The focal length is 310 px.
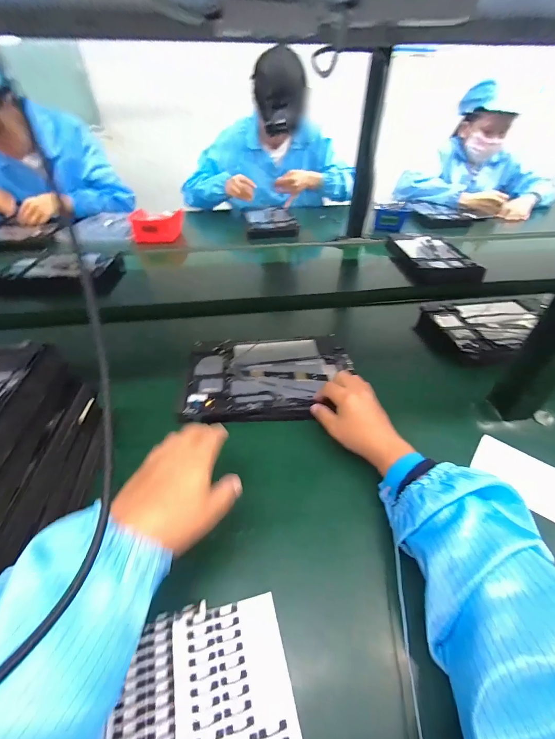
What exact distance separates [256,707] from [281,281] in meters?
1.340

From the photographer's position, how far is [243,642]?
24.2cm

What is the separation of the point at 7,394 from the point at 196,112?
2.279 m

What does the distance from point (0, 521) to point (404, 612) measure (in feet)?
1.044

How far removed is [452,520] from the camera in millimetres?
247

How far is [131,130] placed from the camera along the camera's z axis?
1.840 m

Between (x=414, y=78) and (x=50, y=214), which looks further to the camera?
(x=414, y=78)

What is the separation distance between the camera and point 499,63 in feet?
3.770

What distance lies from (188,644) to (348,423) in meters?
0.236

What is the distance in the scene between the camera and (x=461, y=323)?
21.44 inches

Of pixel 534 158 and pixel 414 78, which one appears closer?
pixel 534 158

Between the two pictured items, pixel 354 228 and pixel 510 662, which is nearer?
pixel 510 662

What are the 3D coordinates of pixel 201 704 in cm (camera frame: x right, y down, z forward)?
(-5.2, 23.2, 21.5)

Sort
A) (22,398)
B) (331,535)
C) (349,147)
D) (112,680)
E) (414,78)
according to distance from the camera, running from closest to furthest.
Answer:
(112,680) < (22,398) < (331,535) < (349,147) < (414,78)

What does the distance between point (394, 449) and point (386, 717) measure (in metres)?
0.194

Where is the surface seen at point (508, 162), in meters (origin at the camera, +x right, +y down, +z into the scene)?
(0.892, -0.798, 1.195)

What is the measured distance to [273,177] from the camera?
1.139 m

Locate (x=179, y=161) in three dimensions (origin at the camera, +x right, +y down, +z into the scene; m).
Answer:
(-0.660, -1.402, 2.090)

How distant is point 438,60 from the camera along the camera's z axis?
1271mm

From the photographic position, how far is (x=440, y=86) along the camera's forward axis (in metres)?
1.307

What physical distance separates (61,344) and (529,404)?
0.812 metres

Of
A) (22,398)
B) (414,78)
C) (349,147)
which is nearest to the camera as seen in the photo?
(22,398)

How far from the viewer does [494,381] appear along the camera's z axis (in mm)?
417
